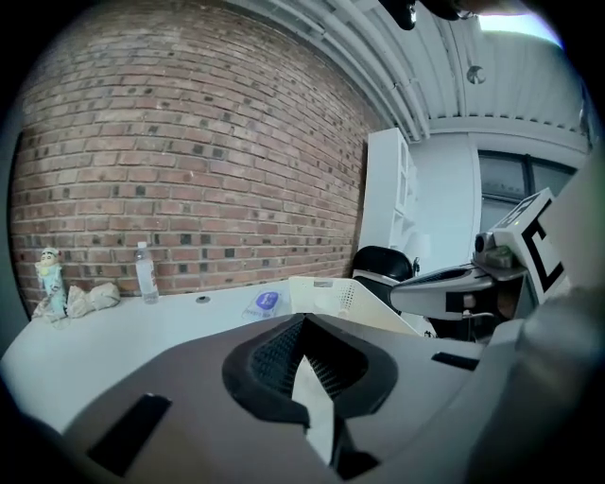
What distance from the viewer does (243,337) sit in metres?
0.064

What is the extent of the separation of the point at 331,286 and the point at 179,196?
0.656m

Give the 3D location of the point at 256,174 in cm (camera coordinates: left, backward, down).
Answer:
(20.3, -58.6, -31.5)

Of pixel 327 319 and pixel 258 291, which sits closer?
pixel 327 319

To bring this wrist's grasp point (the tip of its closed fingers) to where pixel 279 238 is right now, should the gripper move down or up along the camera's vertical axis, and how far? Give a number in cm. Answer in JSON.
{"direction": "up", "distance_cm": 8.4}

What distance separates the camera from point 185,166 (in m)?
0.407

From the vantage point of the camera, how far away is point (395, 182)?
0.857m

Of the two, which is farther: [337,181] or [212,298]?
[337,181]

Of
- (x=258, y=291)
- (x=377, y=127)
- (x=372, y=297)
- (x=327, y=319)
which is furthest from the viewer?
(x=377, y=127)

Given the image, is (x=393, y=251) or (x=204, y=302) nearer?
(x=204, y=302)

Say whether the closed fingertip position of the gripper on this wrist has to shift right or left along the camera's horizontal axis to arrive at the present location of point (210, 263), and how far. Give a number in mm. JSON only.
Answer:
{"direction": "left", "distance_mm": 392}

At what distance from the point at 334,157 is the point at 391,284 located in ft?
3.111

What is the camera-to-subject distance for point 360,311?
42.5cm

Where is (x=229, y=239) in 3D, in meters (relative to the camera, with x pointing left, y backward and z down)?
(0.311, -0.572, -0.022)

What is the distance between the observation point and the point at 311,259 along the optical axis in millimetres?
895

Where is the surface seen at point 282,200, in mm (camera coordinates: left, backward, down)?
(100, -693, -220)

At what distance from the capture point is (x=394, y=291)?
0.133 meters

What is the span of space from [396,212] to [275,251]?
88.7 centimetres

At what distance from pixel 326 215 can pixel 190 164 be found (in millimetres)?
768

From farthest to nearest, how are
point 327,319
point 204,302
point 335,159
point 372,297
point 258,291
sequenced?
point 335,159, point 258,291, point 204,302, point 372,297, point 327,319

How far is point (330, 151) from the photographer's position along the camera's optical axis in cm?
82.8

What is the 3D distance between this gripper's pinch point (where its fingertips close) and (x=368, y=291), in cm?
38.2

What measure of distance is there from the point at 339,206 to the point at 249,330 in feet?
3.284

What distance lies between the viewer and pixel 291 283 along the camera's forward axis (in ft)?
1.537

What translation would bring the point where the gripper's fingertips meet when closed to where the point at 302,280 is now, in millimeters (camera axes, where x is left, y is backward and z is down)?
(8, -370, 68)

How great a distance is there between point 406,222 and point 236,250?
152.9 cm

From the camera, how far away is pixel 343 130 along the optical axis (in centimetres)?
86.8
